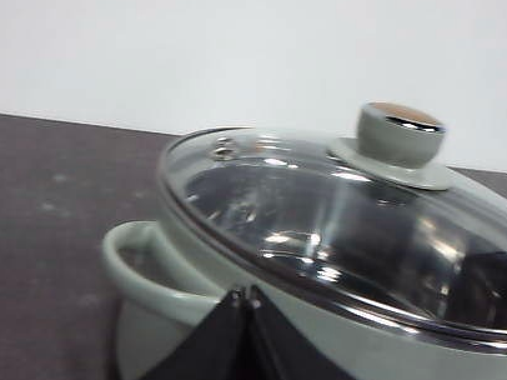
**Ignore everything else; how wide is the lid knob at [398, 135]?
a) 4.4 centimeters
b) 7.3 centimeters**
a

**Depth of the lid knob at [398, 135] from the viewer?
a) 19.8 centimeters
b) 42.4 centimeters
c) 62.0 centimeters
d) 28.9 centimeters**
d

